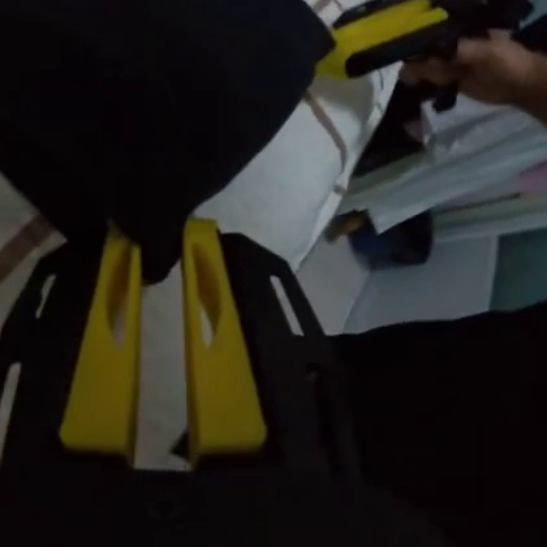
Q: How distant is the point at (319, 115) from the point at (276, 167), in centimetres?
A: 9.8 cm
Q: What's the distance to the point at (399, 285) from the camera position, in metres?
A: 1.604 m
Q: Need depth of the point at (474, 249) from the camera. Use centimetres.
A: 148.6 cm
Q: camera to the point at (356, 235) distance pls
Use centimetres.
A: 158.1 cm
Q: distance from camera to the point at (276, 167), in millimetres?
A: 301 mm
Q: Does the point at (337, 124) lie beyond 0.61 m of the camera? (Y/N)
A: N
